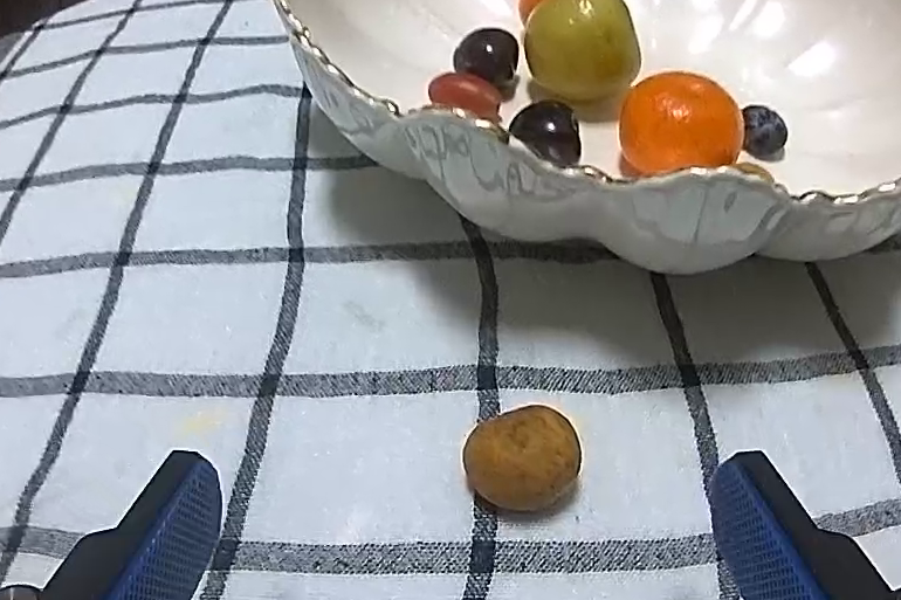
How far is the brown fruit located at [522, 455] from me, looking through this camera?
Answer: about 15.9 centimetres
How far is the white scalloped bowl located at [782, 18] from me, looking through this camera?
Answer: about 32.1 centimetres
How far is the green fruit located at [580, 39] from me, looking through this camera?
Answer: about 25.9 centimetres
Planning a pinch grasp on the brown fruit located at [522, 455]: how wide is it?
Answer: about 2.7 centimetres
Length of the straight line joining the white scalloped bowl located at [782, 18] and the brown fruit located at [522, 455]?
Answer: about 27.5 centimetres
